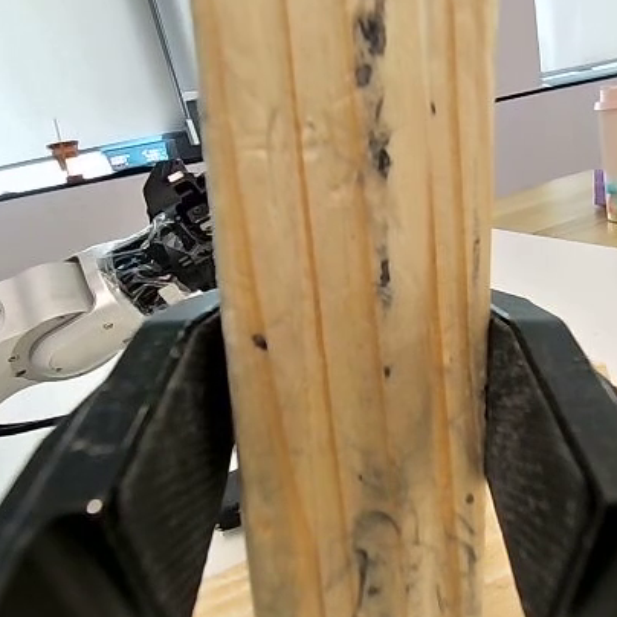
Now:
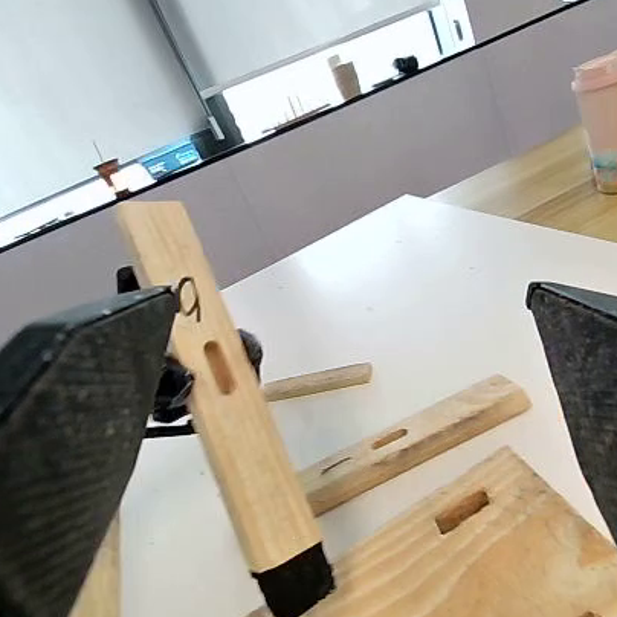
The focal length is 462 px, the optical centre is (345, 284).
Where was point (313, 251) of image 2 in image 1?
hidden
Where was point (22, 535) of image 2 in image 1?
on the gripper
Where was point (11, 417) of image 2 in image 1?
on the gripper
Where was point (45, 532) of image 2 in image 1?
on the gripper
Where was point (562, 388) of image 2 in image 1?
on the gripper
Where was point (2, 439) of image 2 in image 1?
on the gripper
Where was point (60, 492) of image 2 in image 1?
on the gripper
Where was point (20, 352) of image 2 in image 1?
on the gripper
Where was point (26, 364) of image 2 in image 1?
on the gripper
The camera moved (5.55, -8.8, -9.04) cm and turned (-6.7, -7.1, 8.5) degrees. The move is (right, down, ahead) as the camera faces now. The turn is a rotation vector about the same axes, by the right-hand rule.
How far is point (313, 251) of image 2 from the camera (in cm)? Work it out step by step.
In image 1: hidden, so can't triangulate
Depth ≈ 93.7 cm
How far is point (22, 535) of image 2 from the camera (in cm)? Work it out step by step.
In image 1: it moves with the camera, so can't triangulate
Depth ≈ 5.8 cm
